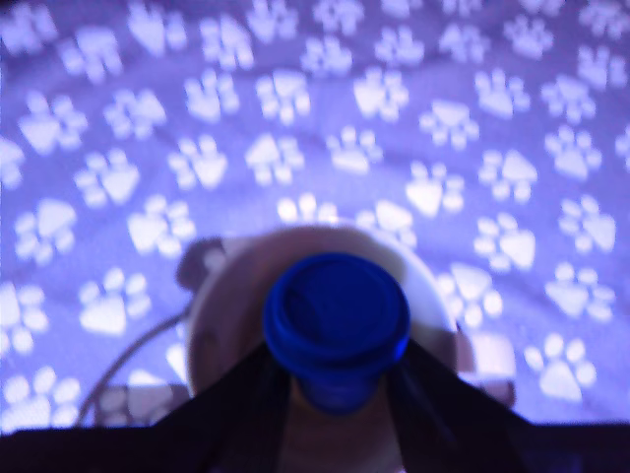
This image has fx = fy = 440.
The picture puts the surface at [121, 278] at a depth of 8.6 inches.
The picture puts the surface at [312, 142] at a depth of 10.0 inches.
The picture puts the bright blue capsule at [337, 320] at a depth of 3.6 inches.
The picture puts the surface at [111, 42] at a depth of 10.0 inches.
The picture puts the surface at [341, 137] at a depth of 10.1 inches.
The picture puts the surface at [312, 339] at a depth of 3.5 inches.
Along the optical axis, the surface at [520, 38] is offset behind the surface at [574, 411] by 3.5 inches.
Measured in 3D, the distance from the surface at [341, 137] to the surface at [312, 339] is 7.3 inches.
